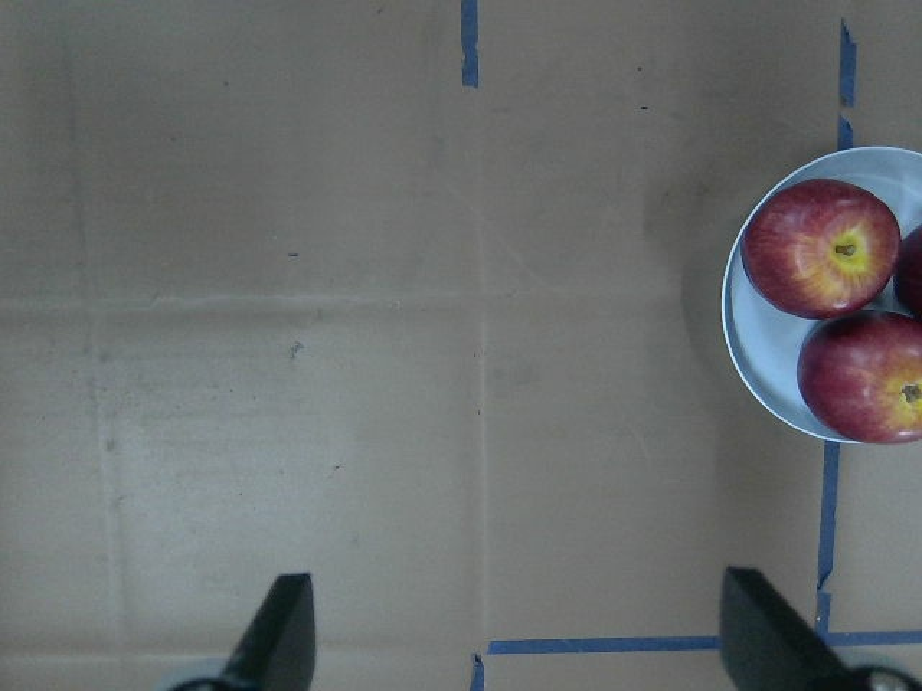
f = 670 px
Prompt: What is the Euclidean distance from the gripper fingertips to the plate at pixel (764, 334) in m? Format: JSON
Response: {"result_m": 0.323}

Prompt: What's the offset between my fingertips and the apple at pixel (821, 244), per axis of my own frame in m? Format: JSON Count right and up and forward as positive.
Response: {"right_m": 0.177, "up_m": 0.092, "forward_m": 0.208}

